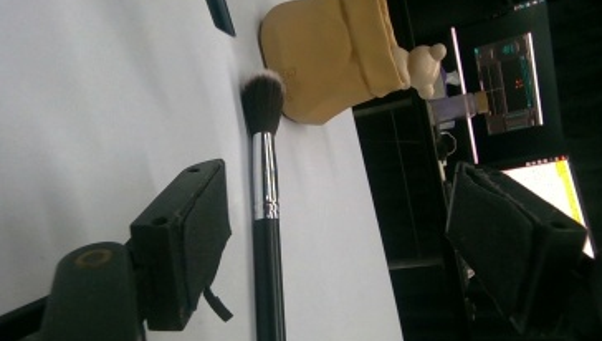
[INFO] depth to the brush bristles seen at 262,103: 18.9 centimetres.
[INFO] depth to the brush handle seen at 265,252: 17.0 centimetres.
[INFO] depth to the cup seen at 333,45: 20.9 centimetres.
